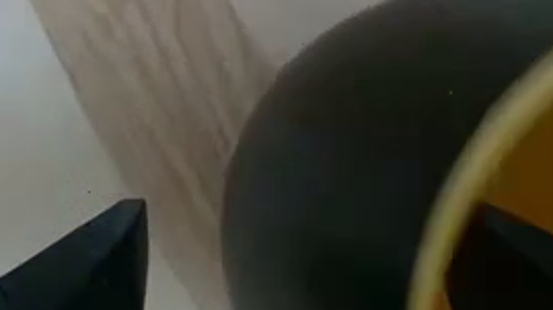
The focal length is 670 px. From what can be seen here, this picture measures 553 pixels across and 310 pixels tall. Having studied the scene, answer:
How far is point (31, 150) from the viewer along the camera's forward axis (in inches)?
6.79

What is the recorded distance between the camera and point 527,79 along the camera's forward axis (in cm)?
8.5

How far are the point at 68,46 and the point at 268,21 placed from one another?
5.5 centimetres

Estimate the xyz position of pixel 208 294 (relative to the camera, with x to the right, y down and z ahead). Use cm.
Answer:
(-1.9, 3.9, 18.9)

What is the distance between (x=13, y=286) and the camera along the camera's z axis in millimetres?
73

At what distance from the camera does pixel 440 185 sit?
84 mm

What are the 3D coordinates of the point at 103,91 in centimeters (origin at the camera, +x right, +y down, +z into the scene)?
(-4.7, -1.7, 17.6)

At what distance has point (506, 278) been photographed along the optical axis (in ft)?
0.29

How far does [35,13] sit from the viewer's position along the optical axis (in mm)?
169

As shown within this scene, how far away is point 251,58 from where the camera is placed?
0.18m

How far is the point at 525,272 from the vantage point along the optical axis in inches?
3.27

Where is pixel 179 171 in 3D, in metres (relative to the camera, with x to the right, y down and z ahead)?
(-0.027, 0.004, 0.183)

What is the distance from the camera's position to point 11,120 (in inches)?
6.70
